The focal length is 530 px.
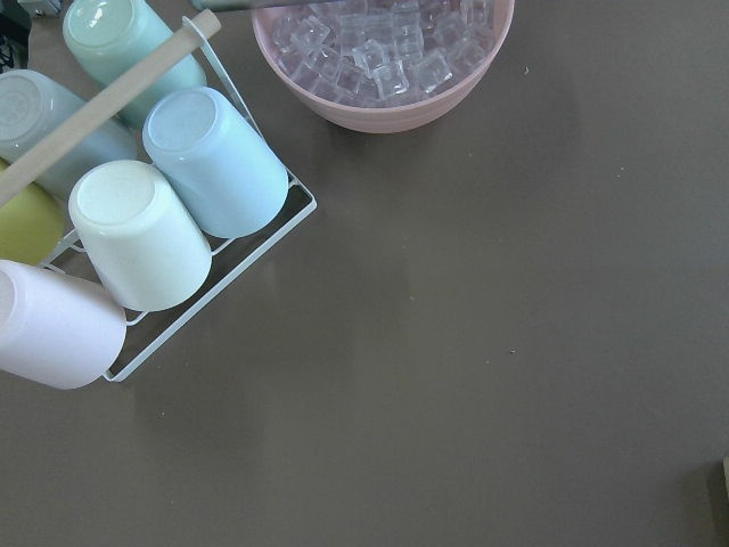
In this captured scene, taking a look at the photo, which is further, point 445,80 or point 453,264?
point 453,264

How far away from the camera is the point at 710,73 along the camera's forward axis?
46.5 cm

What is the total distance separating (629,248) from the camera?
43.4cm

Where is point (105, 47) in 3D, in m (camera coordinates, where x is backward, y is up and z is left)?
(-0.334, 0.145, 0.164)

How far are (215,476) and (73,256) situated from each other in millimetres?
230

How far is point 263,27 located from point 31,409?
36.3 cm

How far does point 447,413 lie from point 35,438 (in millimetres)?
334

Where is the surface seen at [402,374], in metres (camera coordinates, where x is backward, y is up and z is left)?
(-0.423, -0.078, -0.030)

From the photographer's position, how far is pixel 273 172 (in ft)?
1.174

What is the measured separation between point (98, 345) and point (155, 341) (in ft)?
0.302

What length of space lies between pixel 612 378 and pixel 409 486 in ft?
0.581

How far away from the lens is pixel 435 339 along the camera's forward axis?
42.7cm

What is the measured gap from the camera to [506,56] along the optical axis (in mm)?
484

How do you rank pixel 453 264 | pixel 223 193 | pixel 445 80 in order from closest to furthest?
pixel 223 193
pixel 445 80
pixel 453 264

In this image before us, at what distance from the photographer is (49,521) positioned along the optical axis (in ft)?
1.361

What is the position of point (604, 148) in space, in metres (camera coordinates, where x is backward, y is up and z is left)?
(-0.456, 0.110, -0.206)

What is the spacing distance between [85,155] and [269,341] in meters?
0.191

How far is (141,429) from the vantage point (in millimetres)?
427

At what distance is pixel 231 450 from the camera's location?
418 mm

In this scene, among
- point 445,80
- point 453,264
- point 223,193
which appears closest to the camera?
point 223,193

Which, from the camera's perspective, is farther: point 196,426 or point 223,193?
point 196,426

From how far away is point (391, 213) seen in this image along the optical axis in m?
0.455

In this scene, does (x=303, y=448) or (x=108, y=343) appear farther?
(x=303, y=448)
